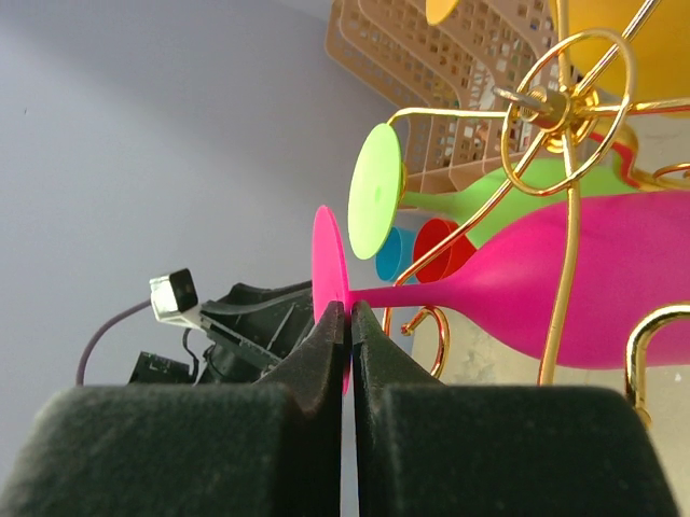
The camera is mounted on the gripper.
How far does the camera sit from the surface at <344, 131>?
79.9 cm
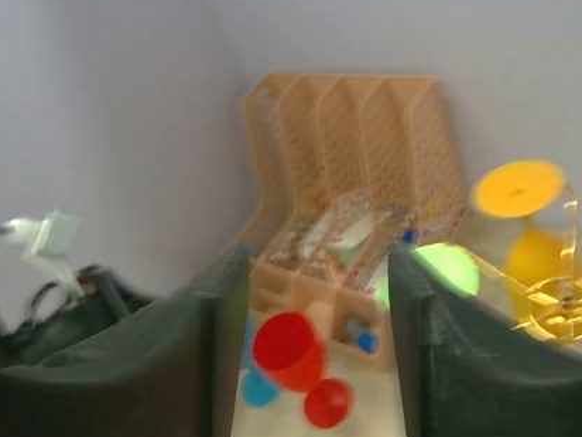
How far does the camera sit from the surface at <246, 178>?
103.3 cm
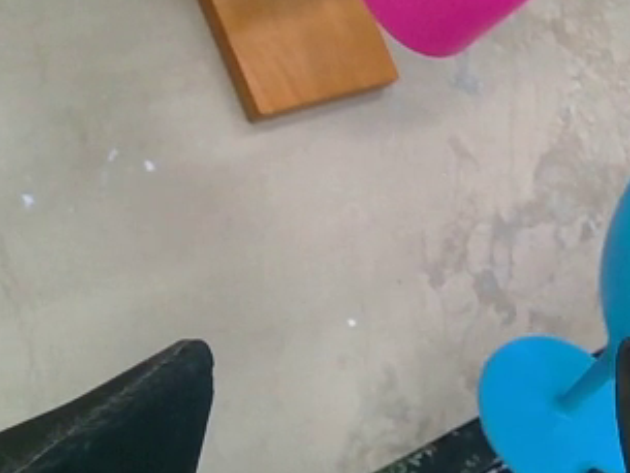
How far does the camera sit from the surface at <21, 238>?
47.1 cm
